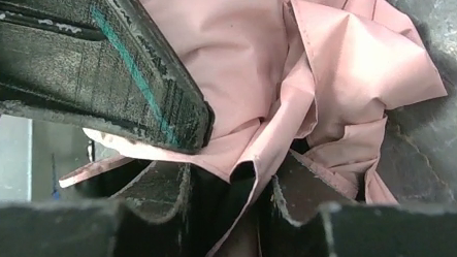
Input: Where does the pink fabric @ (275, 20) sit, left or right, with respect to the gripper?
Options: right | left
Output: right
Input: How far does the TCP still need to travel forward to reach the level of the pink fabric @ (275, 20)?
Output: 14 mm.
